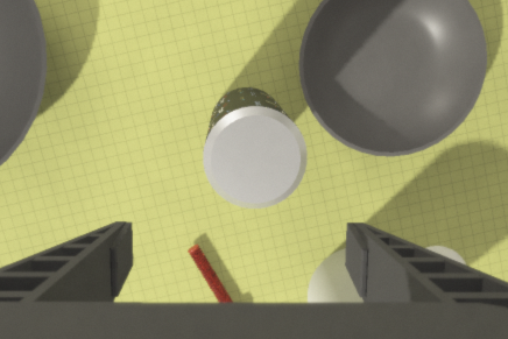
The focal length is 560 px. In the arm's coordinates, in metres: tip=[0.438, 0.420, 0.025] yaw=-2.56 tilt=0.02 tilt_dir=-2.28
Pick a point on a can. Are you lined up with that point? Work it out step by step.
Can: at (253, 149)
Where the gripper would land: (234, 163)
Offset right in the image ≈ 0.009 m
Offset up in the image ≈ 0.007 m
Image right, in the arm's axes = (cos(yaw), sin(yaw)) = (cos(-2.56), sin(-2.56)) = (-0.836, -0.549)
Image up, in the arm's axes = (-sin(yaw), cos(yaw)) = (0.549, -0.836)
Move = offset right × image right + offset up × image up = 0.009 × (-0.836, -0.549) + 0.007 × (0.549, -0.836) = (-0.004, -0.011) m
Goal = tip + move = (0.438, 0.420) + (-0.004, -0.011) = (0.434, 0.409) m
Length of the move = √((-0.004)² + (-0.011)²) = 0.012 m
Lined up (within 0.02 m)? 0.012 < 0.02, so yes
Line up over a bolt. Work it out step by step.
Bolt: at (209, 274)
Where the gripper would land: (234, 163)
Offset right in the image ≈ -0.017 m
Offset up in the image ≈ -0.110 m
Image right, in the arm's axes = (cos(yaw), sin(yaw)) = (cos(-2.56), sin(-2.56)) = (-0.836, -0.549)
Image up, in the arm's axes = (-sin(yaw), cos(yaw)) = (0.549, -0.836)
Move = offset right × image right + offset up × image up = -0.017 × (-0.836, -0.549) + (-0.110) × (0.549, -0.836) = (-0.046, 0.101) m
Goal = tip + move = (0.438, 0.420) + (-0.046, 0.101) = (0.392, 0.521) m
Length of the move = √((-0.046)² + 0.101²) = 0.111 m
Lined up before the move (within 0.02 m)? 0.111 ≥ 0.02, so no
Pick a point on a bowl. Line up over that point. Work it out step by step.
Bowl: at (393, 61)
Where the gripper would land: (234, 163)
Offset right in the image ≈ 0.116 m
Offset up in the image ≈ 0.048 m
Image right, in the arm's axes = (cos(yaw), sin(yaw)) = (cos(-2.56), sin(-2.56)) = (-0.836, -0.549)
Image up, in the arm's axes = (-sin(yaw), cos(yaw)) = (0.549, -0.836)
Move = offset right × image right + offset up × image up = 0.116 × (-0.836, -0.549) + 0.048 × (0.549, -0.836) = (-0.071, -0.104) m
Goal = tip + move = (0.438, 0.420) + (-0.071, -0.104) = (0.367, 0.316) m
Length of the move = √((-0.071)² + (-0.104)²) = 0.126 m
Lined up before the move (within 0.02 m)? 0.126 ≥ 0.02, so no
